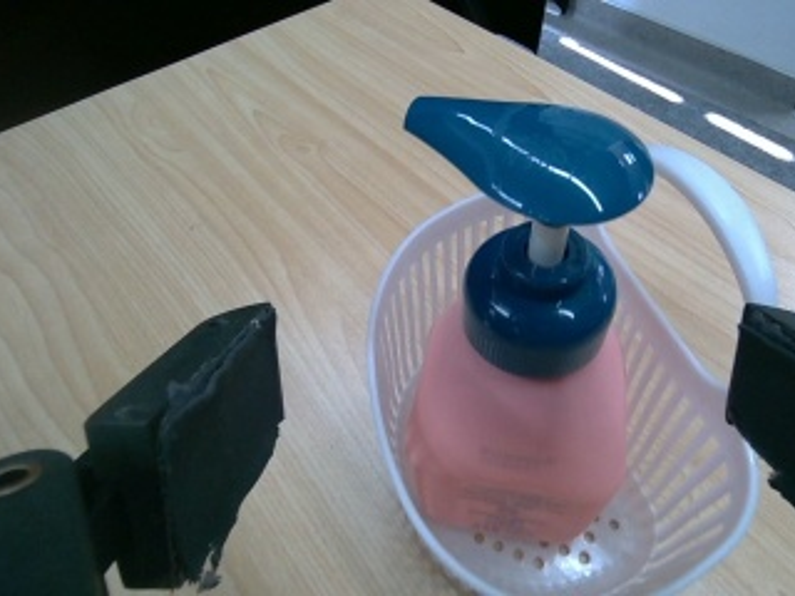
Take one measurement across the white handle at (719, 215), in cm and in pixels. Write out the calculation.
Real size ~ 4.5 cm
Edges: (674, 150), (777, 297)
Size in the image = sqrt((777 - 674)**2 + (297 - 150)**2) = 179 px
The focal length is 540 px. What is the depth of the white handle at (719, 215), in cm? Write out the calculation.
Depth = focal length * real size / size in the image = 540 * 4.5 / 179 = 13.6 cm
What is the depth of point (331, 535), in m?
0.219
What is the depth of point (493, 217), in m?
0.211
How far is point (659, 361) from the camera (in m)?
0.173
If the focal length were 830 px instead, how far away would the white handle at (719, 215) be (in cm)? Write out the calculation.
Depth = focal length * real size / size in the image = 830 * 4.5 / 179 = 20.9 cm
